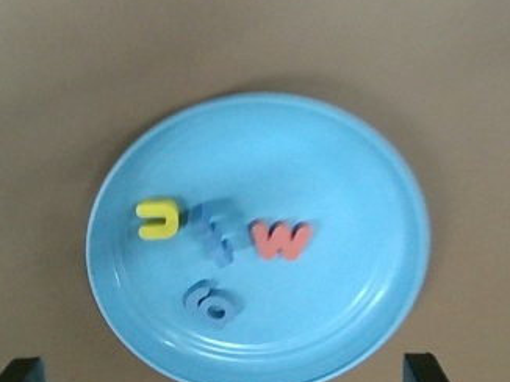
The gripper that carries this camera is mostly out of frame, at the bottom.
[request] sideways offset the pink w-shaped letter vs gripper
In inches, please. Use signs: + is right.
[reply] 0.7
[request] my fingertips and the blue plate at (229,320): how far apart in inches?
[reply] 8.7
[request] Along the gripper's pointing direction, would the pink w-shaped letter lie beyond a 4 inches advance? Reply YES or NO.
[reply] YES
